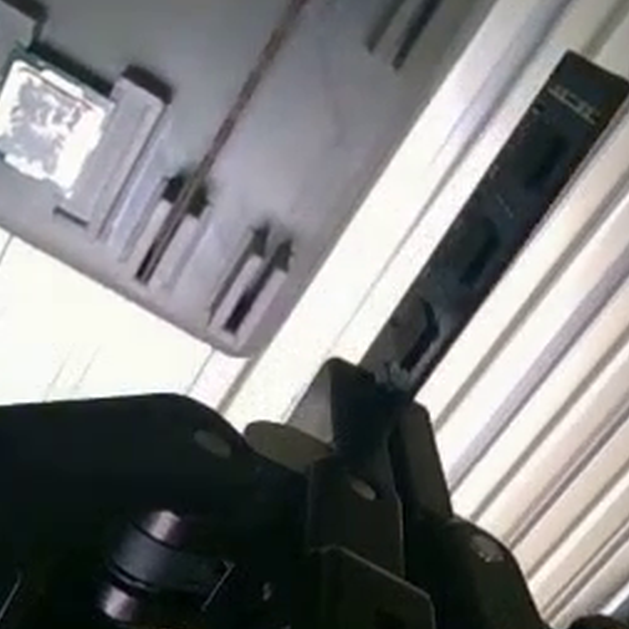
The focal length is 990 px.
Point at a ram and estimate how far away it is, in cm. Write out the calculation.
Pixel: (503, 210)
Edges: (386, 375), (601, 67)
Span in pixels = sqrt((601 - 386)^2 + (375 - 67)^2) = 376 px
Physical span ≈ 5.3 cm
Distance from the camera = focal length * physical span / span in pixels = 990 * 5.3 / 376 = 14.0 cm
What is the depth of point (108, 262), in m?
0.360
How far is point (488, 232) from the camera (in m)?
0.141
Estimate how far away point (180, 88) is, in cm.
33.3
